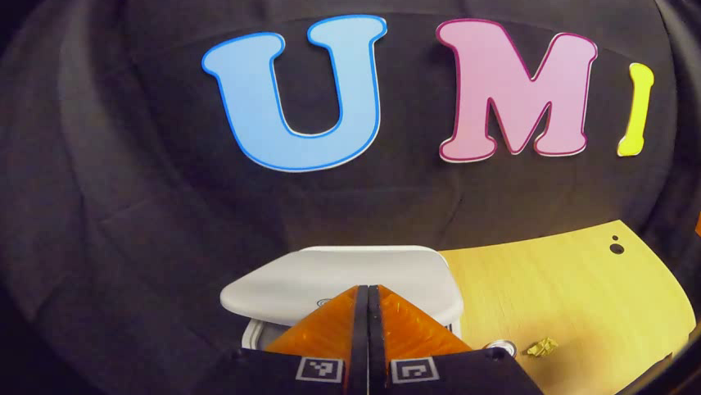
What's the camera's distance to the spot at pixel [442, 40]? 34.3 centimeters.
Compute the depth of the spot at pixel [531, 94] in camera coordinates. 37.1 centimeters.
The spot at pixel [397, 233] — depth? 64.4 centimeters.
If I'm looking through this camera, how far away is the spot at pixel [459, 277]? 60.2 centimeters.
Quick one: depth of the spot at pixel [449, 111]? 42.6 centimeters.
